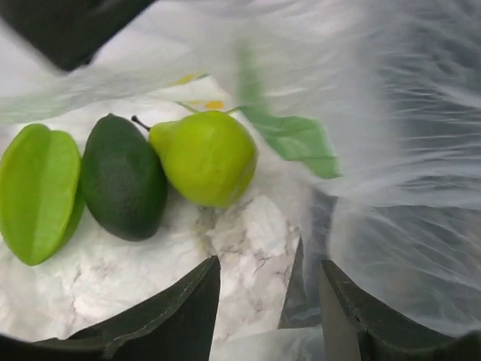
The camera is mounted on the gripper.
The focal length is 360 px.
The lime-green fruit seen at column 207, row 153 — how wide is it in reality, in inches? Looks like 2.5 inches.
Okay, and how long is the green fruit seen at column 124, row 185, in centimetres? I'd guess 9.2 centimetres.
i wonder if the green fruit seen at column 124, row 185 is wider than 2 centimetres yes
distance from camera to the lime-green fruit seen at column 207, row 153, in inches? 9.3 inches, roughly.
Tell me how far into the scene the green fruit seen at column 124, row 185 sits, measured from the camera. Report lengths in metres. About 0.243 metres from the camera.
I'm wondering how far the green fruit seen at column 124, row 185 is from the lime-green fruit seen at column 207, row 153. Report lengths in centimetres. Just about 6.3 centimetres.
